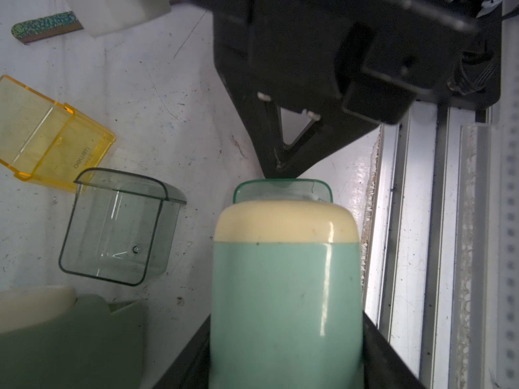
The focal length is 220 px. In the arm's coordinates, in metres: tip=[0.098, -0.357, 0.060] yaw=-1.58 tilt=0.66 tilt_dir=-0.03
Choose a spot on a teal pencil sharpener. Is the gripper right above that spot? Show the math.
Teal pencil sharpener: at (286, 287)
Going straight down, the gripper lands at: (278, 319)
Offset right in the image: about 0.002 m
Offset up in the image: about 0.019 m
Image right, in the arm's axes = (cos(yaw), sin(yaw)) = (cos(-1.58), sin(-1.58)) = (-0.009, -1.000)
Image up, in the arm's axes = (-sin(yaw), cos(yaw)) = (1.000, -0.009)
Move = offset right * image right + offset up * image up = 0.002 * (-0.009, -1.000) + 0.019 * (1.000, -0.009) = (0.019, -0.002) m
Target = tip + move = (0.098, -0.357) + (0.019, -0.002) = (0.117, -0.359) m
Length of the move = sqrt(0.019^2 + (-0.002)^2) = 0.019 m
Lined up (within 0.02 m)? 0.019 < 0.02, so yes
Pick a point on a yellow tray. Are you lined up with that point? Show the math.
Yellow tray: at (33, 131)
Going straight down, the gripper lands at: (278, 319)
Offset right in the image: about -0.173 m
Offset up in the image: about 0.103 m
Image right, in the arm's axes = (cos(yaw), sin(yaw)) = (cos(-1.58), sin(-1.58)) = (-0.009, -1.000)
Image up, in the arm's axes = (-sin(yaw), cos(yaw)) = (1.000, -0.009)
Move = offset right * image right + offset up * image up = -0.173 * (-0.009, -1.000) + 0.103 * (1.000, -0.009) = (0.105, 0.172) m
Target = tip + move = (0.098, -0.357) + (0.105, 0.172) = (0.203, -0.185) m
Length of the move = sqrt(0.105^2 + 0.172^2) = 0.202 m
Lined up (within 0.02 m)? 0.202 >= 0.02, so no
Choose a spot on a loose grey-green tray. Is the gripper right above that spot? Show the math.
Loose grey-green tray: at (117, 229)
Going straight down, the gripper lands at: (278, 319)
Offset right in the image: about -0.107 m
Offset up in the image: about 0.039 m
Image right, in the arm's axes = (cos(yaw), sin(yaw)) = (cos(-1.58), sin(-1.58)) = (-0.009, -1.000)
Image up, in the arm's axes = (-sin(yaw), cos(yaw)) = (1.000, -0.009)
Move = offset right * image right + offset up * image up = -0.107 * (-0.009, -1.000) + 0.039 * (1.000, -0.009) = (0.040, 0.107) m
Target = tip + move = (0.098, -0.357) + (0.040, 0.107) = (0.138, -0.250) m
Length of the move = sqrt(0.040^2 + 0.107^2) = 0.114 m
Lined up (within 0.02 m)? 0.114 >= 0.02, so no
